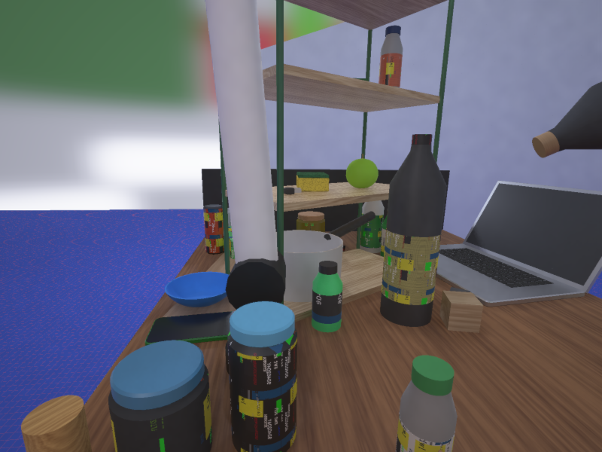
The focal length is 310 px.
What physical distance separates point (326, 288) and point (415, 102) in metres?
0.438

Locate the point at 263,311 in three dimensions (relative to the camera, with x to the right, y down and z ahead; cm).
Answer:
(-3.5, 8.0, 29.6)

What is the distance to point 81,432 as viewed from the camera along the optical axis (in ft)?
0.778

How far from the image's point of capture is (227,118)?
13.13 inches

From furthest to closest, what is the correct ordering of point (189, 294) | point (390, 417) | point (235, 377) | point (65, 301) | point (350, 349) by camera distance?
1. point (65, 301)
2. point (189, 294)
3. point (350, 349)
4. point (390, 417)
5. point (235, 377)

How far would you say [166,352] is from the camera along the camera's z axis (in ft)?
0.961

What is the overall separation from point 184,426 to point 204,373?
4.3 cm

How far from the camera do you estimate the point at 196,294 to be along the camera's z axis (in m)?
0.622

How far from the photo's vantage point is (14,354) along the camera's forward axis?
4.629 ft

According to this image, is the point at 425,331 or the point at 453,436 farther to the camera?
the point at 425,331

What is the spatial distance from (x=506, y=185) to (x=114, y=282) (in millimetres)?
2341

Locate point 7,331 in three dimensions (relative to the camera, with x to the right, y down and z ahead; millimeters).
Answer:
(-1483, 531, 1591)

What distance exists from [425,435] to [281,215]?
0.316 metres

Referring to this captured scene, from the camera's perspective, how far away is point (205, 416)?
282 millimetres

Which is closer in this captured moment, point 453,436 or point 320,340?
point 453,436

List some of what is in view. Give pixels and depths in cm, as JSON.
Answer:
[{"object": "sponge", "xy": [312, 181], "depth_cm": 61.5}, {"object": "bottle", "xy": [326, 298], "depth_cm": 49.2}, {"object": "jar", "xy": [262, 377], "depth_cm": 26.7}]

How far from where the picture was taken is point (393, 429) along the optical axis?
0.329 m

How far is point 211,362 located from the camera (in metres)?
0.429
